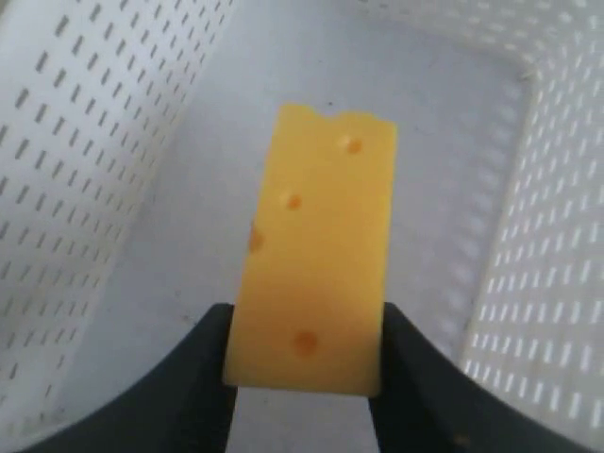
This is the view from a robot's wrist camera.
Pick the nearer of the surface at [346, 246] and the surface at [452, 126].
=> the surface at [346, 246]
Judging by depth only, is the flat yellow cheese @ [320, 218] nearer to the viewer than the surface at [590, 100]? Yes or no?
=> yes
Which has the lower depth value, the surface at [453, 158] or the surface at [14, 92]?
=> the surface at [14, 92]
